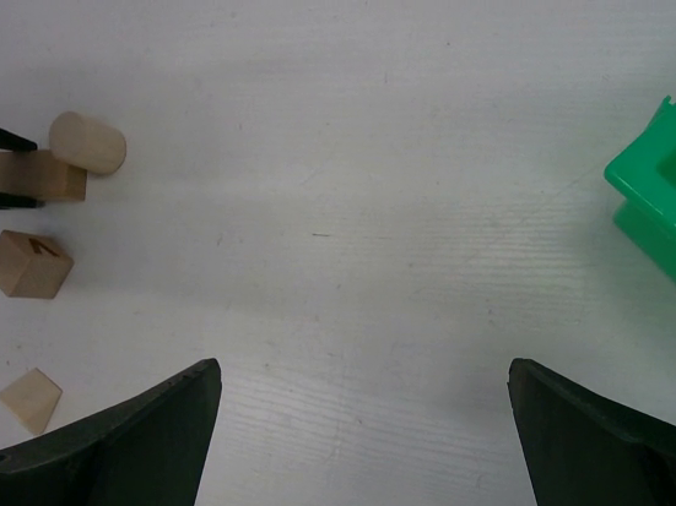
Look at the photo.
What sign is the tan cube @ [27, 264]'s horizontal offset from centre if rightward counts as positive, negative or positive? Negative.
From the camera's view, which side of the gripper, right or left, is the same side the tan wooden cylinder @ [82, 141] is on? Left.
